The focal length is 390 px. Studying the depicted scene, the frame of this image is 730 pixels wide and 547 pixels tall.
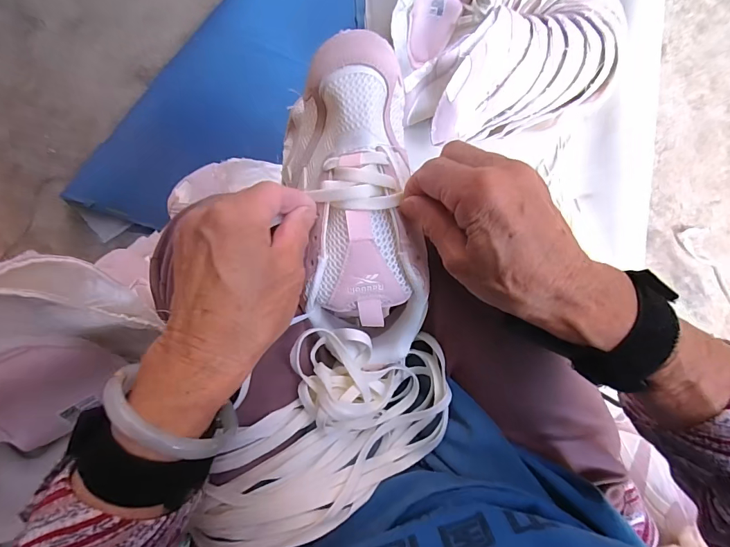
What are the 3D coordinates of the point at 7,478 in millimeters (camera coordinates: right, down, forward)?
(-240, 138, 265)

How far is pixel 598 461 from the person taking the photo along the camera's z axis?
310 mm

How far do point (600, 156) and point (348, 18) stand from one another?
51.7cm

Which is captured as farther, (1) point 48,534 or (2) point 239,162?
(2) point 239,162

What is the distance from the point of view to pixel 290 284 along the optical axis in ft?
0.69

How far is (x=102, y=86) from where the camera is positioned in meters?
0.63

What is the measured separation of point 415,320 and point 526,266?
113mm

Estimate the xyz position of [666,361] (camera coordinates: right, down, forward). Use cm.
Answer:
(14.1, 4.1, 18.4)

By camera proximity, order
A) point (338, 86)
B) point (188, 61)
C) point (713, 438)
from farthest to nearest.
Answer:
1. point (188, 61)
2. point (338, 86)
3. point (713, 438)

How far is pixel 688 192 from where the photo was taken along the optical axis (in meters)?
0.78

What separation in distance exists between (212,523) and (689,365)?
29.9 cm

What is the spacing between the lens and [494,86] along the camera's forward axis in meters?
0.56

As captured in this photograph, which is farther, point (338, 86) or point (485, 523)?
point (338, 86)

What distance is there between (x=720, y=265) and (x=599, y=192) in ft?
1.03

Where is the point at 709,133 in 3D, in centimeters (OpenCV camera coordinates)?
(69.7, -28.2, 79.7)

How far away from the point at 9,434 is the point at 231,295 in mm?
199

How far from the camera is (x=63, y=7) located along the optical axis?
0.66 m

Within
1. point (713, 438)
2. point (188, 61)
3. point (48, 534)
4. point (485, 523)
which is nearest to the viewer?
point (48, 534)

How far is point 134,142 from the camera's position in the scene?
604 mm

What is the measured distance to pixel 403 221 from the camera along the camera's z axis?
0.26 metres

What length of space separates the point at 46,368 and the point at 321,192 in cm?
21.0

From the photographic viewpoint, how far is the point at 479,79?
54.9cm

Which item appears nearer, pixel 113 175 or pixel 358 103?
pixel 358 103
